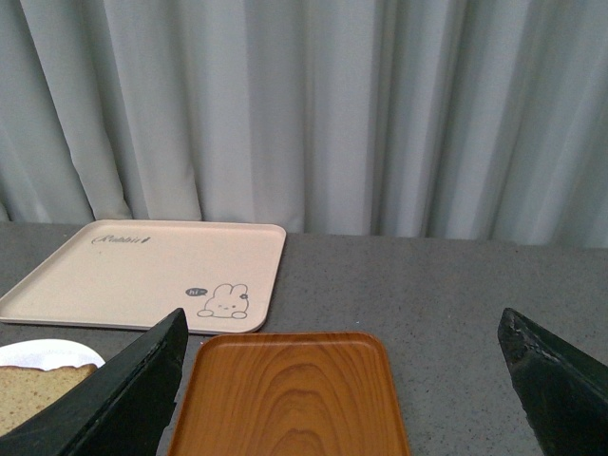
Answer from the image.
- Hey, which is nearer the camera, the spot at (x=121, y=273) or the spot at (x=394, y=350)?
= spot at (x=394, y=350)
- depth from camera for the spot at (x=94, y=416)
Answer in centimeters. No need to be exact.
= 6
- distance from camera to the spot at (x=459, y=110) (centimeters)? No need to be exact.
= 60
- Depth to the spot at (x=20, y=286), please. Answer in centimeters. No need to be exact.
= 55
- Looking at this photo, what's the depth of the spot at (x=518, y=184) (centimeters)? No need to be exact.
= 65
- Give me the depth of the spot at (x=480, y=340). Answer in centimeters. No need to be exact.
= 46
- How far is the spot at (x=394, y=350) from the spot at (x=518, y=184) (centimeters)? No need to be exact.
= 40
